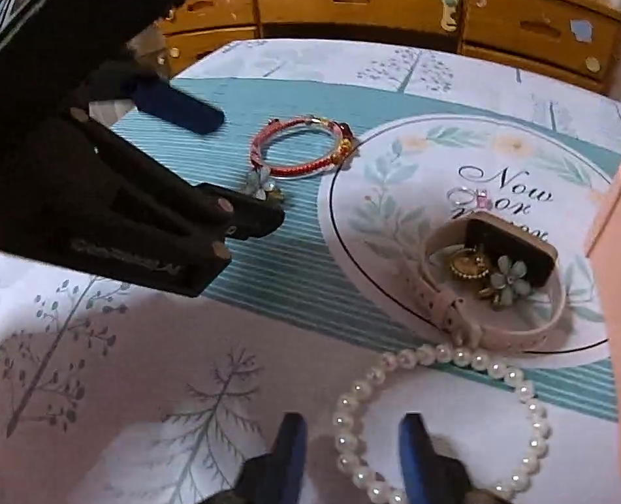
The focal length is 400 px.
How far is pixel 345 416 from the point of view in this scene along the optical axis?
0.13 metres

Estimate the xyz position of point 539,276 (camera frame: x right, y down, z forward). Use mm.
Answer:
(98, 8, 152)

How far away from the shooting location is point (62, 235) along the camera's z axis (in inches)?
3.42

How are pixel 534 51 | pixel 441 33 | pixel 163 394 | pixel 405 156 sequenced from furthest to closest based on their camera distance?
pixel 441 33
pixel 534 51
pixel 405 156
pixel 163 394

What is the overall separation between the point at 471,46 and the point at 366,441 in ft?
2.89

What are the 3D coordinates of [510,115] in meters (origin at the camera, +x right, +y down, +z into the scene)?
(0.153, -0.115, 0.276)

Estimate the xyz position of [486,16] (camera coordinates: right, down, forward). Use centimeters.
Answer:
(34.7, -52.0, 68.4)

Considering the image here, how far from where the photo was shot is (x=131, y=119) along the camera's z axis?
0.33m

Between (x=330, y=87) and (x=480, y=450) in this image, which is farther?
(x=330, y=87)

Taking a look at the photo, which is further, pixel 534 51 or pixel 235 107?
pixel 534 51

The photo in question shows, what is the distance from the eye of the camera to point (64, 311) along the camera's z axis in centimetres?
18.4

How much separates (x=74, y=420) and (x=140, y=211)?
0.10m

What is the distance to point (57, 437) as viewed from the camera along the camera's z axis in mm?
136

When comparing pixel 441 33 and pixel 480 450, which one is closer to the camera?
pixel 480 450

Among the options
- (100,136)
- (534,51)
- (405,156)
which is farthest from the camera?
(534,51)

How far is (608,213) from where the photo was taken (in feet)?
0.49

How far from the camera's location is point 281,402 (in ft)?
0.46

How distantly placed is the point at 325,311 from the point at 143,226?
8.6cm

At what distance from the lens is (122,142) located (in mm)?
118

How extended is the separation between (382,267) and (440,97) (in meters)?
0.19

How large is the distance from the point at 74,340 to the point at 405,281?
0.529 ft

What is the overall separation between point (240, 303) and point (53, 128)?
11.0 cm

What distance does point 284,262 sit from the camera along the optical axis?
18.6cm
